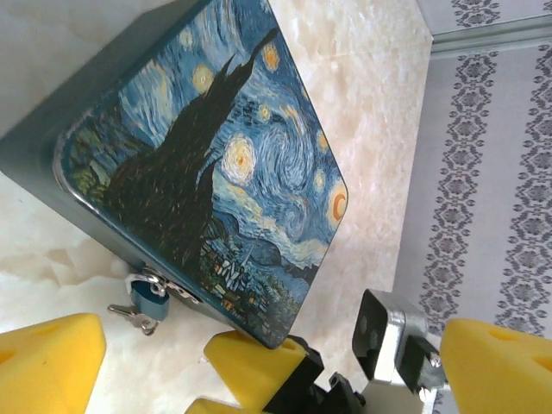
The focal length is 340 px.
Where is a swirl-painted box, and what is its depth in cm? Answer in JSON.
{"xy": [181, 148], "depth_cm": 13.5}
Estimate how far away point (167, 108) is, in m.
0.127
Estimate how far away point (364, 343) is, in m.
0.195
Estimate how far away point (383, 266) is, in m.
0.592
